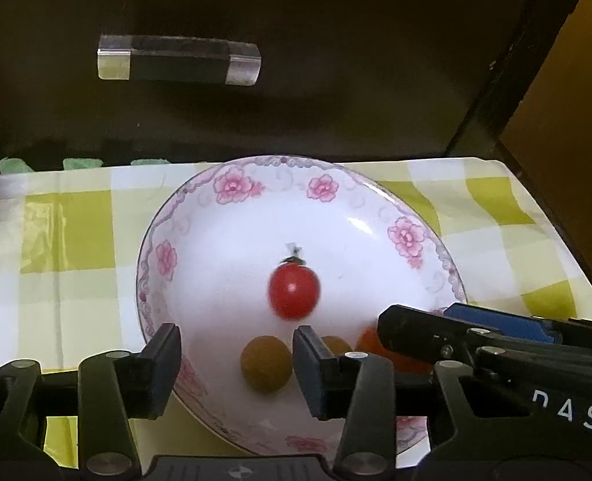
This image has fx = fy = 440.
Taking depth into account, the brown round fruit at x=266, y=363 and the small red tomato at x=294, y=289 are 1.9 inches apart.
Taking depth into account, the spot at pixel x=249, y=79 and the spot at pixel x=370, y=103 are 3.9 inches apart.
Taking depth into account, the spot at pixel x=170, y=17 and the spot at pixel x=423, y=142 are 8.7 inches apart.
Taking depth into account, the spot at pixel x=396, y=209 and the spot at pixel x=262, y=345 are 5.1 inches apart.
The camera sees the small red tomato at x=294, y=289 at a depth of 9.0 inches.
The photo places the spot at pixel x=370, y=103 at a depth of 11.6 inches.
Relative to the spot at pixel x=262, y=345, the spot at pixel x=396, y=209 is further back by 3.0 inches.
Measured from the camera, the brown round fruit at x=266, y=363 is 7.7 inches away.
